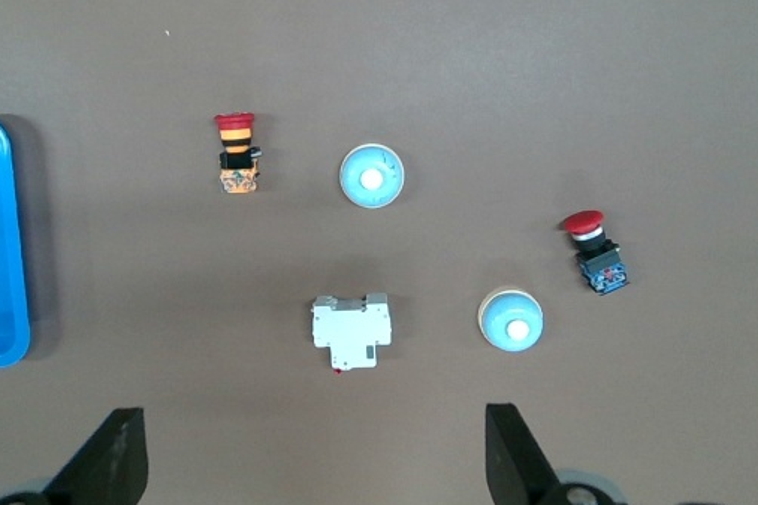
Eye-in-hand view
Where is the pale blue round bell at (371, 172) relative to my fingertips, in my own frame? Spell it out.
three centimetres right, then five centimetres up, then thirty-nine centimetres forward
